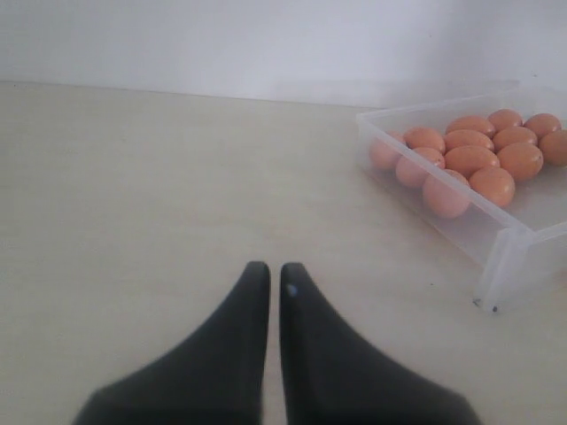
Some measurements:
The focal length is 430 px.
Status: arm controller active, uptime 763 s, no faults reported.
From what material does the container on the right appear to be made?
Translucent plastic
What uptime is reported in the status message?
763 s
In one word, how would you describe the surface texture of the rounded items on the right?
Smooth
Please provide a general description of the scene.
A translucent plastic container holding a number of rounded, orange-brown items stands at the right side of a pale tabletop. The rest of the surface is largely empty, with a light-coloured wall behind it. Two dark gripper fingers extend into view from the bottom edge.
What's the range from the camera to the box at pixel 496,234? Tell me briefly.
Estimated at 320 mm.
